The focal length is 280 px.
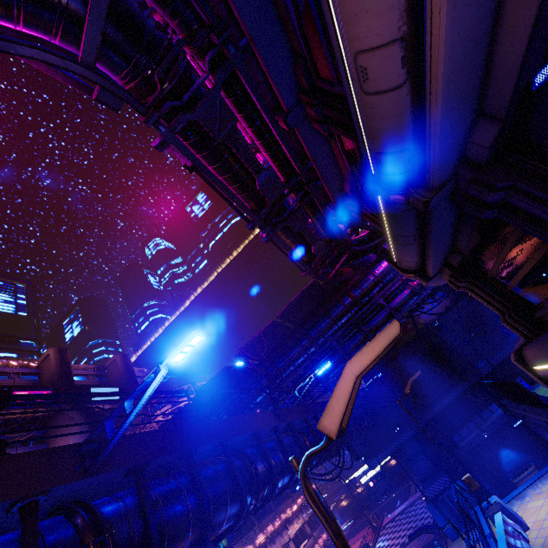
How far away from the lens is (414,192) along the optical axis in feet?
17.5

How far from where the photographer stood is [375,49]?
3.33 metres

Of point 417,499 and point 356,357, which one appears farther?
point 417,499

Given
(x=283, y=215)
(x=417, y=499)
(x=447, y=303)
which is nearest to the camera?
(x=283, y=215)

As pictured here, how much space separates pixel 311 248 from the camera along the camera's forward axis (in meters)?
13.3

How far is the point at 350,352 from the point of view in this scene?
21.8m

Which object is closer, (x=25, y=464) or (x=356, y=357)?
(x=356, y=357)

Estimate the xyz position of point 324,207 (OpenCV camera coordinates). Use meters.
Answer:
(1.98, -2.63, 10.94)

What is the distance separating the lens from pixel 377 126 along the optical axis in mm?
4396

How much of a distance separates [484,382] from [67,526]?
3009 cm

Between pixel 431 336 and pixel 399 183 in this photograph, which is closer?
pixel 399 183

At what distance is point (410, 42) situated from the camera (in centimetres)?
327

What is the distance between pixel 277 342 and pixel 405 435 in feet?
55.5

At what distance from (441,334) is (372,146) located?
29.9 m

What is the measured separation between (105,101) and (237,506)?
401 inches

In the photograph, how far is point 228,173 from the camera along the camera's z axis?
8.24 meters

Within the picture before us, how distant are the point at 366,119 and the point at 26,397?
8.03 meters

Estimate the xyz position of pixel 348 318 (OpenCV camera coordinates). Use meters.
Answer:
(6.21, 3.67, 23.06)

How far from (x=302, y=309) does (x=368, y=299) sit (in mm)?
5544

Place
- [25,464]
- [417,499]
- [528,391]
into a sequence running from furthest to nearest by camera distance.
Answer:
1. [417,499]
2. [528,391]
3. [25,464]

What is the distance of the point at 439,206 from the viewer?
5.72 metres

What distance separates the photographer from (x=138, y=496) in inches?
221

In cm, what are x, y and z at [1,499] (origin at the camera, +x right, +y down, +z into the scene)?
(-392, 325, 397)
